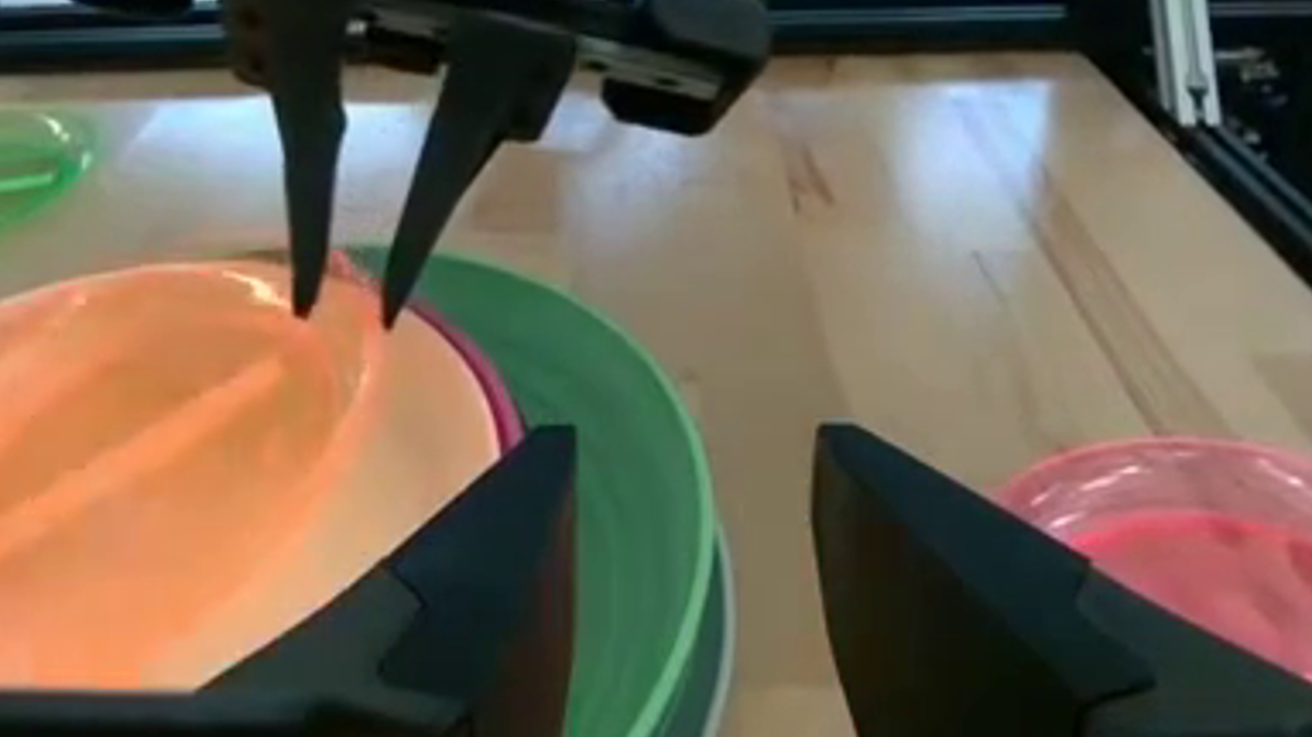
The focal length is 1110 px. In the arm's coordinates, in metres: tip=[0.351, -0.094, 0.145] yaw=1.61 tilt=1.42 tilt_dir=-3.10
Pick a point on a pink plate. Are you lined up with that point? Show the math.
Pink plate: pixel (1265, 591)
Where the gripper would land if lowered straight down: below the image
Gap right in the image ≈ 0.166 m
Gap up in the image ≈ 0.129 m
Image right, in the arm's axes = (cos(yaw), sin(yaw)) = (cos(1.61), sin(1.61)) = (-0.039, 0.999)
Image up, in the arm's axes = (-sin(yaw), cos(yaw)) = (-0.999, -0.039)
Move = gap right · image right + gap up · image up = 0.166 · (-0.039, 0.999) + 0.129 · (-0.999, -0.039) = (-0.135, 0.161) m
New position = tip + move = (0.351, -0.094) + (-0.135, 0.161) = (0.216, 0.067) m
Length of the move = √((-0.135)² + 0.161²) = 0.210 m
Lined up (within 0.02 m)? 0.210 ≥ 0.02, so no
